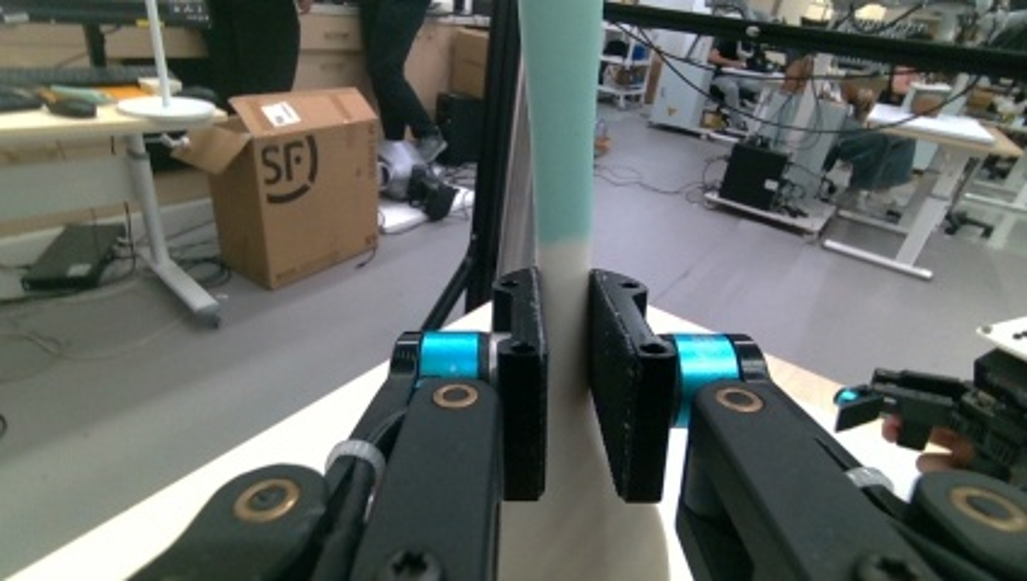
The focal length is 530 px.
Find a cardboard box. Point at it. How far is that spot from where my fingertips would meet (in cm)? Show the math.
Where the fingertips would meet: pixel (558, 325), depth ≈ 11.4 cm
Cardboard box: pixel (287, 158), depth ≈ 168.3 cm
Ahead = object depth - fingertip depth = 168.3 - 11.4 = 156.9 cm
Right of the fingertips ≈ -73.8 cm
Down from the fingertips ≈ -43.2 cm
Straight-line distance = √(ahead² + right² + down²) = √(156.9² + (-73.8)² + (-43.2)²) = 178.7 cm
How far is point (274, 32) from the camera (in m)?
2.030
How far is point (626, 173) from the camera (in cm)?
365.5
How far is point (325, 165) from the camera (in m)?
1.824
